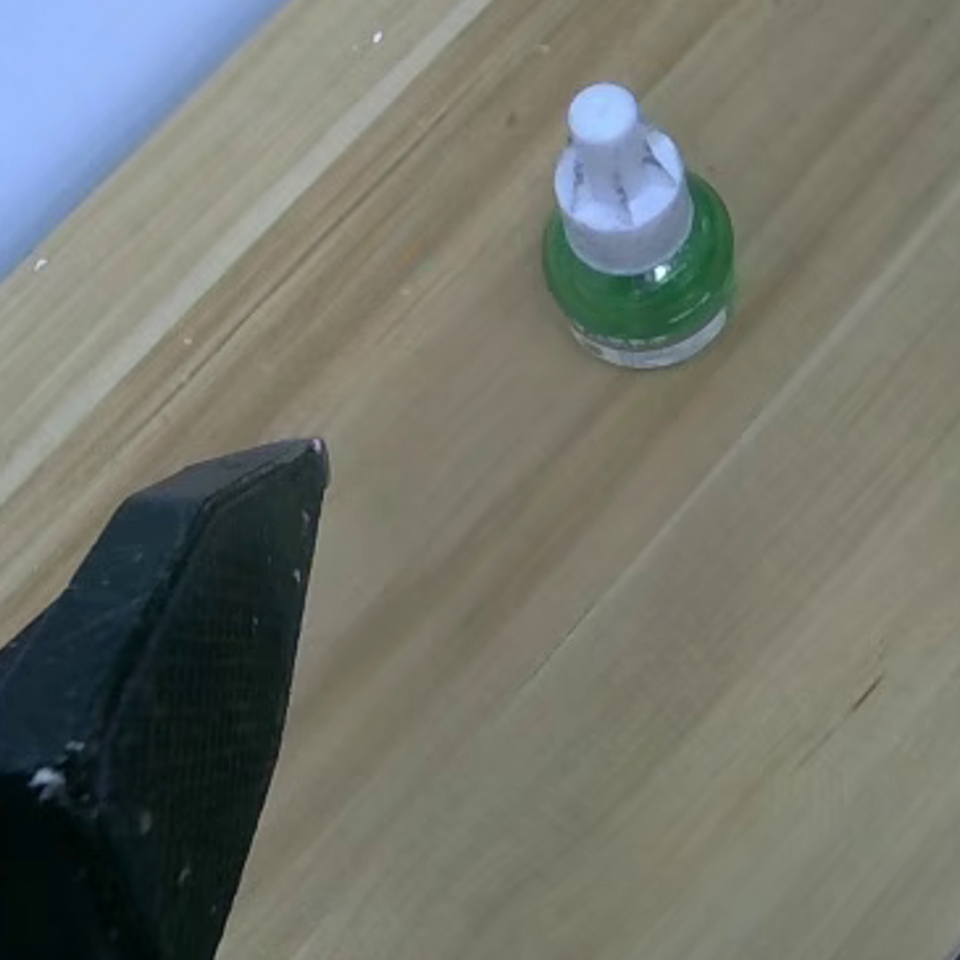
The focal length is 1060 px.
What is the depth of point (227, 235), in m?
0.34
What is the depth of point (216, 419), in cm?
31.6
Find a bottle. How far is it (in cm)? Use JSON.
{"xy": [637, 245], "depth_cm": 24.0}
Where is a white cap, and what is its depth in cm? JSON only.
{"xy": [622, 185], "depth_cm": 22.1}
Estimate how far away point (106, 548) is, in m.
0.07
